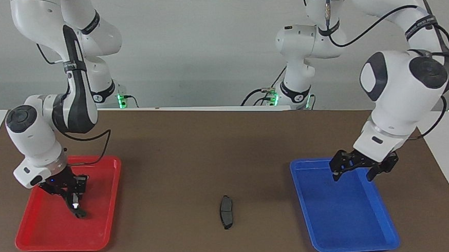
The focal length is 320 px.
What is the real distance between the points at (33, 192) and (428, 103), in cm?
104.4
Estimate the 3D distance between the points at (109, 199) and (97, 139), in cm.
26.8
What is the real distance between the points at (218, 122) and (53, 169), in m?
0.626
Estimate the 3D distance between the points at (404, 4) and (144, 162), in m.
0.827
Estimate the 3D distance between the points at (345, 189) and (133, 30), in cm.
127.9
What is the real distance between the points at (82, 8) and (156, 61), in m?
0.810
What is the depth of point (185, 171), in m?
1.072
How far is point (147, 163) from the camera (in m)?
1.086
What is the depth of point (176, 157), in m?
1.106
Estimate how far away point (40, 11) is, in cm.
72.3
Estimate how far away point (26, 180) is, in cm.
77.8
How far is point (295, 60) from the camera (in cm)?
118.1
